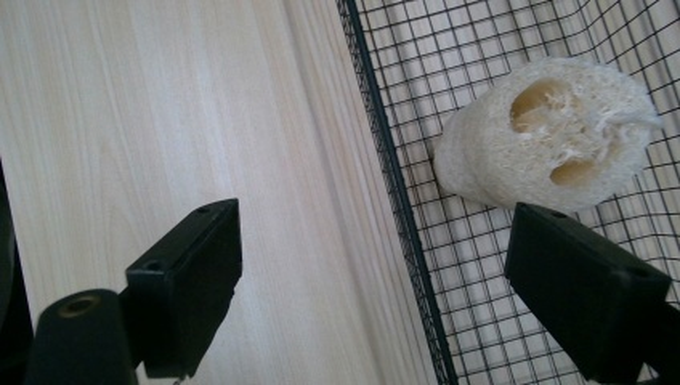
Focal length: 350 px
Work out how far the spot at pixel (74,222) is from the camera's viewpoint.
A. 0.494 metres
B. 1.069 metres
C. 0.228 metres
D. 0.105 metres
C.
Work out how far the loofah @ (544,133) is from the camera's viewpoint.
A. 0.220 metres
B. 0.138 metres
B.
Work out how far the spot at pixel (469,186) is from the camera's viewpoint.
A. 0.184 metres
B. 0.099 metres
A.
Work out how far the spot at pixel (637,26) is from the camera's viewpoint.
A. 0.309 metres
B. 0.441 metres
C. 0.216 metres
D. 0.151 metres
C.
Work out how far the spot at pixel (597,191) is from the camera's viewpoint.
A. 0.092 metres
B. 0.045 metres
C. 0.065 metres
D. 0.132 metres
D.
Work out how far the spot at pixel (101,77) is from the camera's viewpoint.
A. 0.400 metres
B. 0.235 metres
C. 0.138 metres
B.
